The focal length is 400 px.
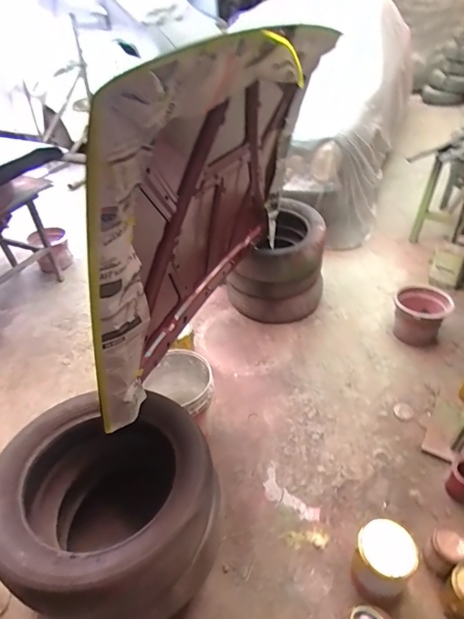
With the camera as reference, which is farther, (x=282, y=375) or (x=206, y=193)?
(x=282, y=375)

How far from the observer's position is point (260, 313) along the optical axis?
7.629 ft

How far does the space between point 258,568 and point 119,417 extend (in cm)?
73.8

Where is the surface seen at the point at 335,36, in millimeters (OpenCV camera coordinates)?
(372, -979, 1449)

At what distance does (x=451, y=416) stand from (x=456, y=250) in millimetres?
1177

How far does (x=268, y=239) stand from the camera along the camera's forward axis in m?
2.089

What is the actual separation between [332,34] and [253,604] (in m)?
1.916

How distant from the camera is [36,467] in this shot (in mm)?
1126

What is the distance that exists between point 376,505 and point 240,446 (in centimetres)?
56.2

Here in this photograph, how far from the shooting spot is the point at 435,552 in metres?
1.283

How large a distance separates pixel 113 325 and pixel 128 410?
0.322 m

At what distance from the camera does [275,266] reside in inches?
81.74

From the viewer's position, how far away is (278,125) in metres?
1.617

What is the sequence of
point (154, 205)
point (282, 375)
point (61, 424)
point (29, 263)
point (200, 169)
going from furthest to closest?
point (29, 263) → point (282, 375) → point (61, 424) → point (200, 169) → point (154, 205)

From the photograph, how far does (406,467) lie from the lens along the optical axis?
1602mm

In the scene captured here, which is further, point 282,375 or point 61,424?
point 282,375

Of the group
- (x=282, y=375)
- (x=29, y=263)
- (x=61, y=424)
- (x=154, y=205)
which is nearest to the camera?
(x=154, y=205)

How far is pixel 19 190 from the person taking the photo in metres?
2.001

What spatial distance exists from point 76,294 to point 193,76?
2208 millimetres

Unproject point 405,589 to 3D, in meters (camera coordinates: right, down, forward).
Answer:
(0.541, 0.874, 1.260)

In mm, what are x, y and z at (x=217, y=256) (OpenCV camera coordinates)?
(-53, -201, 1543)

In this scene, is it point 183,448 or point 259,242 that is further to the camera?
point 259,242

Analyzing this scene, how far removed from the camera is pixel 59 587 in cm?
82.6
